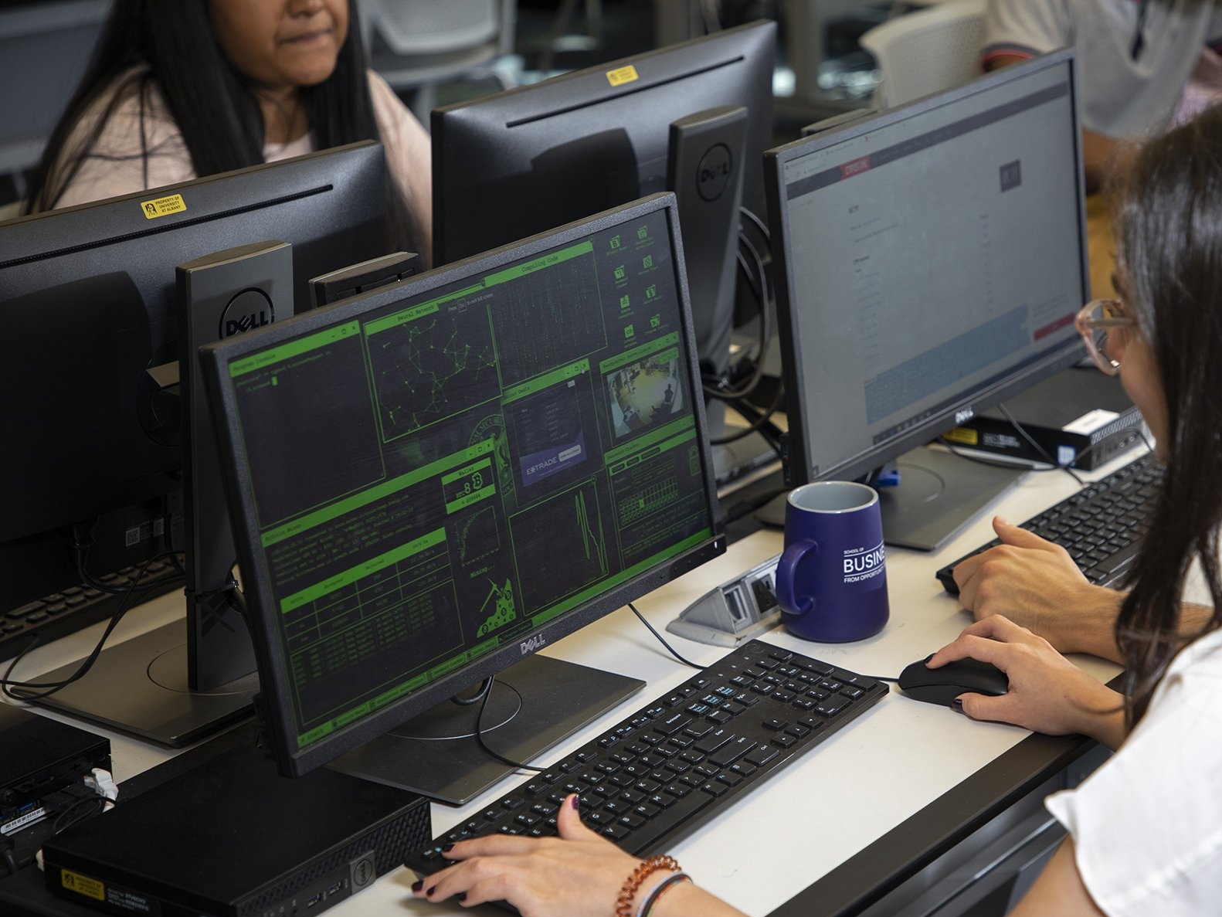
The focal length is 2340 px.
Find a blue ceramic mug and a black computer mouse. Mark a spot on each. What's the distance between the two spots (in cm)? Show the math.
Blue ceramic mug: pixel (833, 563), depth ≈ 156.2 cm
Black computer mouse: pixel (952, 680), depth ≈ 150.5 cm
Offset across the image ≈ 10.6 cm
Depth offset = 156.2 - 150.5 = 5.7 cm
Total distance = √(offset across the image² + depth offset²) = √(10.6² + 5.7²) = 12.0 cm
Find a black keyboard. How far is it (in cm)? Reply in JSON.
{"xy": [681, 752], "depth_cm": 143.4}
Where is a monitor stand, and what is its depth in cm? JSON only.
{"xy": [507, 728], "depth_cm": 147.7}
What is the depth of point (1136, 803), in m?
1.180
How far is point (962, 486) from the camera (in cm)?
183.8
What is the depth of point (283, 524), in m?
1.313
